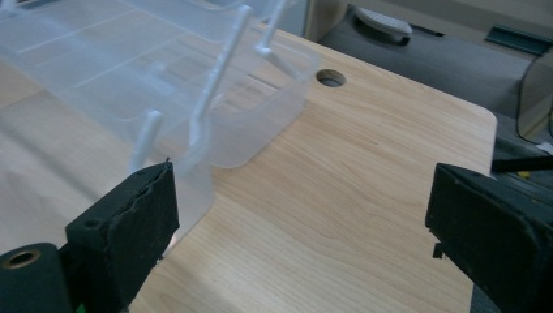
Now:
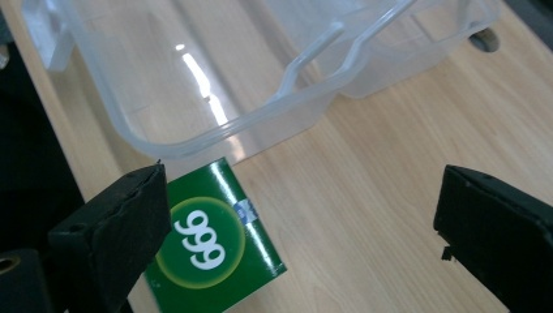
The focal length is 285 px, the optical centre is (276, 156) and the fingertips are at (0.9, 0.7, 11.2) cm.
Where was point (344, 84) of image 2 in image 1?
[199, 157]
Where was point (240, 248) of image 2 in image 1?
out of view
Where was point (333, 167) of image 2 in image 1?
[244, 239]
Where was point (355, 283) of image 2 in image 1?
out of view
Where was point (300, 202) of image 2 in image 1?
[223, 292]
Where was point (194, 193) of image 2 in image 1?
out of view
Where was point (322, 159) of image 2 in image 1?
[231, 236]
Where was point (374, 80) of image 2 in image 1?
[248, 142]
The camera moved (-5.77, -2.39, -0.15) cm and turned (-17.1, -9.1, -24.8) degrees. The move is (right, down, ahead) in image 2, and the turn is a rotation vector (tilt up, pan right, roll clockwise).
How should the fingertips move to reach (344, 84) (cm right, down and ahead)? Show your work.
Same point in image 1: (199, 157)
Lens distortion: small
With the camera's turn undone = (199, 157) rotated by (17.1, 9.1, 24.8) degrees = (267, 49)
Parallax in x = 267 - 344 = -77 px
Pixels from centre = 267 - 276 = -9 px
Depth = (focal length * move right - pixels from centre * move ahead) / parallax = (285 * (-5.77) - (-9) * (-0.15)) / (-77) = (-1644.45 - 1.35) / (-77) = -1645.8 / (-77) = 21.4 cm
Right of the camera = (x - centre x) * depth / focal length = (344 - 276) * 21.4 / 285 = 5.1 cm
Down from the camera = (y - centre y) * depth / focal length = (84 - 156) * 21.4 / 285 = -5.4 cm
From the fingertips = (right, down, depth) - fingertips = (5.1, -5.4, 21.4) - (0.9, 0.7, 11.2) = (4.2, -6.1, 10.2) cm
Between the fingers? no
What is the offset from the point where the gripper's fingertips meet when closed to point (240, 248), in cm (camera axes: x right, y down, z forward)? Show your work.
Same point in image 1: out of view, so can't triangulate
Estimated depth ≈ 17.5 cm
Right of the camera = (x - centre x) * depth / focal length = (240 - 276) * 17.5 / 285 = -2.2 cm
Down from the camera = (y - centre y) * depth / focal length = (248 - 156) * 17.5 / 285 = 5.6 cm
From the fingertips = (right, down, depth) - fingertips = (-2.2, 5.6, 17.5) - (0.9, 0.7, 11.2) = (-3.1, 4.9, 6.3) cm
Between the fingers? no
